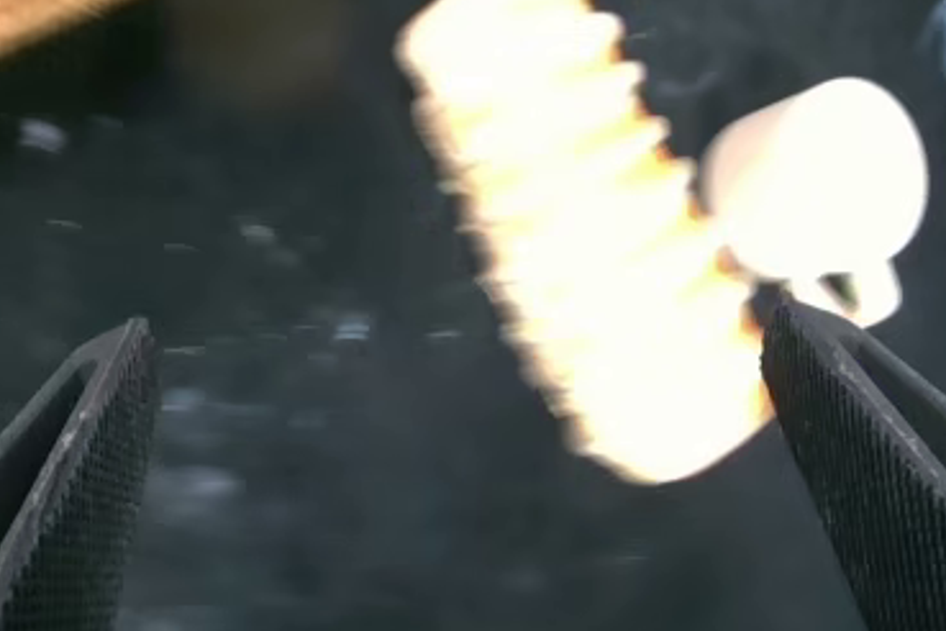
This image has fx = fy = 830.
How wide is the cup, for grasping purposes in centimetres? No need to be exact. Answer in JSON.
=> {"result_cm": 7}
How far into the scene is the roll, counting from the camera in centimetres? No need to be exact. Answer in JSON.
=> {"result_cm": 22}
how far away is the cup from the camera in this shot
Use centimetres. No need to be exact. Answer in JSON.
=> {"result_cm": 24}
